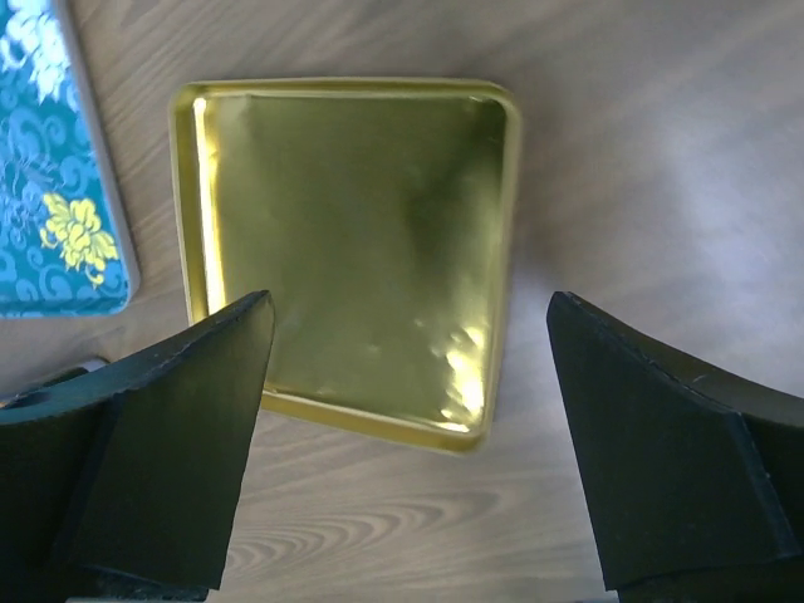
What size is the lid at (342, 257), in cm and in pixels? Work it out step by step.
Real size ≈ 18.0 cm
Opposite edges: (340, 427), (346, 77)
Apparent size = √((346 − 340)² + (427 − 77)²) = 350 px
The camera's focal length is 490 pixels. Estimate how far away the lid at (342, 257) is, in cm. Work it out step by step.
Distance = focal length × real size / apparent size = 490 × 18.0 / 350 = 25.2 cm
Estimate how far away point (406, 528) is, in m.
0.287
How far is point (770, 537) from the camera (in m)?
0.059
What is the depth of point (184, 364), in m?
0.094
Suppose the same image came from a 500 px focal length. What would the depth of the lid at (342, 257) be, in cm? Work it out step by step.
Distance = focal length × real size / apparent size = 500 × 18.0 / 350 = 25.7 cm
